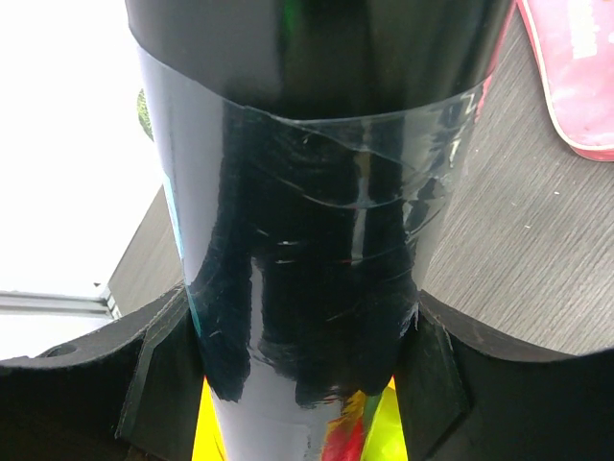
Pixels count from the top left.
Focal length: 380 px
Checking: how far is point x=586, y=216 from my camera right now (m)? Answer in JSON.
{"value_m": 0.289}
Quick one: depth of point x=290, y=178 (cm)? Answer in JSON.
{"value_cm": 6.3}
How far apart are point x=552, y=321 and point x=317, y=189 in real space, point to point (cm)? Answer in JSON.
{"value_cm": 30.1}
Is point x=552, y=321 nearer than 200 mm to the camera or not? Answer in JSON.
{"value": false}
